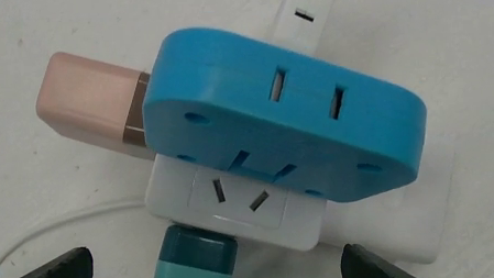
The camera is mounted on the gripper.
**how much to nudge the hand left or right for the white plug at (x=188, y=193)
(in centimeters) Count right as positive.**
-0.9

**Robot, how far forward along the gripper's axis is the white plug at (x=188, y=193) from your fingertips? (in centimeters)**
0.8

